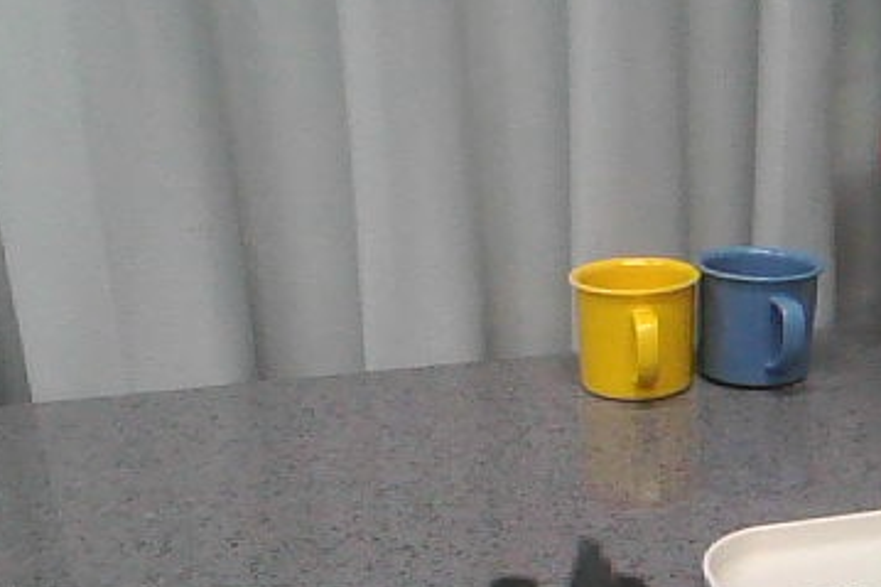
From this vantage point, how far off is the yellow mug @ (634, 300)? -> 26.2 inches
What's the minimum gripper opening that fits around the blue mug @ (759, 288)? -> 2.6 inches
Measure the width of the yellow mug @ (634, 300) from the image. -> 2.6 inches
